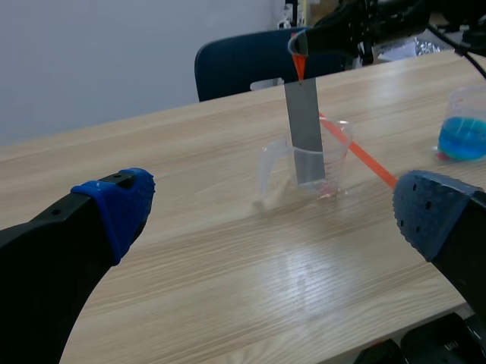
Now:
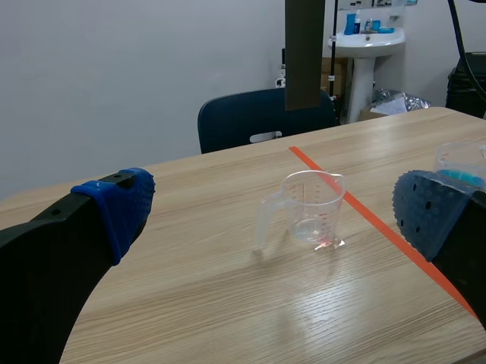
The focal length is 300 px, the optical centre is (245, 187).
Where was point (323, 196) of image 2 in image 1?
[327, 144]
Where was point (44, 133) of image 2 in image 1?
[31, 81]
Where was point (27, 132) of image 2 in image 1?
[13, 79]
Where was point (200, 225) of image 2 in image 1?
[199, 176]
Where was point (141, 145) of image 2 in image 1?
[136, 94]
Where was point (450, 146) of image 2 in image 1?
[466, 91]
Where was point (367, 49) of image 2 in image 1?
out of view
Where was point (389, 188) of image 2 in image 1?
[397, 137]
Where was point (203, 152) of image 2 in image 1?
[200, 99]
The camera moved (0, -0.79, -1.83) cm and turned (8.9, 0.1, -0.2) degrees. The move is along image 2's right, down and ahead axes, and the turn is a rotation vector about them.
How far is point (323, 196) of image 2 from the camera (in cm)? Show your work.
Same point in image 1: (327, 144)
Lens distortion: small
Without the rotation = (327, 144) rotated by (-8.9, -0.1, 0.2) degrees = (326, 191)
Parallax in y = 191 - 196 = -5 px, too small to triangulate
Depth ≈ 46.6 cm
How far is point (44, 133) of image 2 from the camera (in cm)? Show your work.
Same point in image 1: (31, 81)
Lens distortion: small
Without the rotation = (31, 81) rotated by (-8.9, -0.1, 0.2) degrees = (39, 130)
Parallax in x = 39 - 44 = -5 px, too small to triangulate
Depth ≈ 88.3 cm
